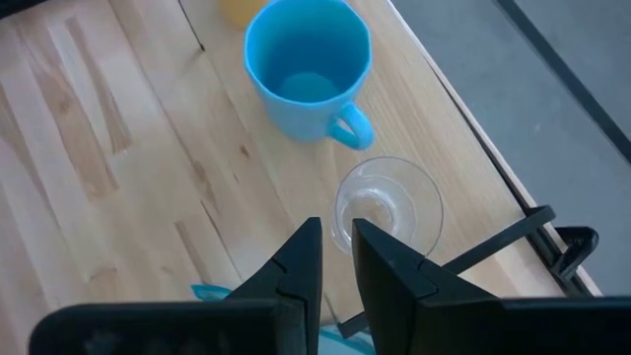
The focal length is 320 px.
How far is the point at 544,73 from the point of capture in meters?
1.323

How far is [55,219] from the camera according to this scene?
424mm

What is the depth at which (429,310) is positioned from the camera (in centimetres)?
5.6

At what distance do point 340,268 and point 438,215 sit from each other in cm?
10.3

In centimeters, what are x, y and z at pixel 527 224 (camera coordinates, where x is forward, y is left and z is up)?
(25.8, -17.5, -3.8)

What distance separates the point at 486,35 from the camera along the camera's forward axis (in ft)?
4.463

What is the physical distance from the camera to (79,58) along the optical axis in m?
0.477

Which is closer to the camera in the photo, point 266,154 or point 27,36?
point 266,154

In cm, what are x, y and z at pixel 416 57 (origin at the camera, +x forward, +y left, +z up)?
(32.9, -10.7, 12.3)

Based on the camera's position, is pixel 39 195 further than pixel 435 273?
Yes

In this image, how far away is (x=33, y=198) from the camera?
0.429m

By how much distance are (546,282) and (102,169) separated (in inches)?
24.48

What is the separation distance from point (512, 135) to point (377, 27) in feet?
3.816

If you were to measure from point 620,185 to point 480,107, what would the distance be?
602 mm

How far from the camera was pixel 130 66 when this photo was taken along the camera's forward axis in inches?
18.76

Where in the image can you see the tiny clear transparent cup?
(387, 208)

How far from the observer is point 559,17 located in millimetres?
1391

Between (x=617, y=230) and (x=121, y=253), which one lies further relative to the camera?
(x=617, y=230)
